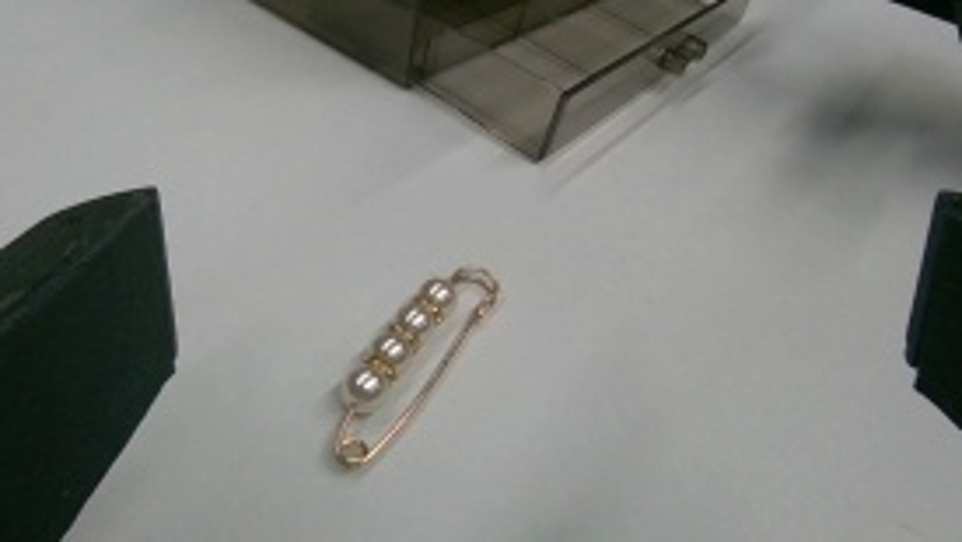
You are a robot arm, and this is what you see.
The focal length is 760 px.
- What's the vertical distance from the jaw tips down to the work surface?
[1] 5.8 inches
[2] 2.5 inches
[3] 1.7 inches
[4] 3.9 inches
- 4
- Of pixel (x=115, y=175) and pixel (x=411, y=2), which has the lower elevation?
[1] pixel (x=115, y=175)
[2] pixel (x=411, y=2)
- 1
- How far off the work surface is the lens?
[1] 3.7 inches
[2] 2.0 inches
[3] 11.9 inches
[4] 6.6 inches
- 4
